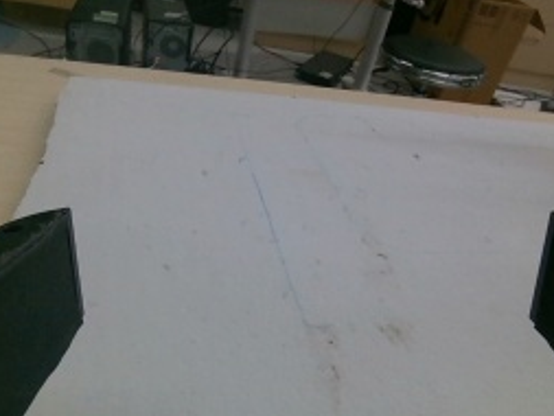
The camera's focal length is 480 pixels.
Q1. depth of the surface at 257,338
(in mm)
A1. The surface at 257,338 sits about 212 millimeters away.

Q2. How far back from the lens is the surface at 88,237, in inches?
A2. 9 inches from the camera.

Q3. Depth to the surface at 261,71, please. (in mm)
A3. 2266 millimeters from the camera.

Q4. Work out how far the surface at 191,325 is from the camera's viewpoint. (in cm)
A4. It's roughly 21 centimeters from the lens.

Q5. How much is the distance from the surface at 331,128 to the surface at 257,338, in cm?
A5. That's roughly 23 centimeters.

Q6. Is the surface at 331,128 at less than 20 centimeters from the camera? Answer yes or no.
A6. no

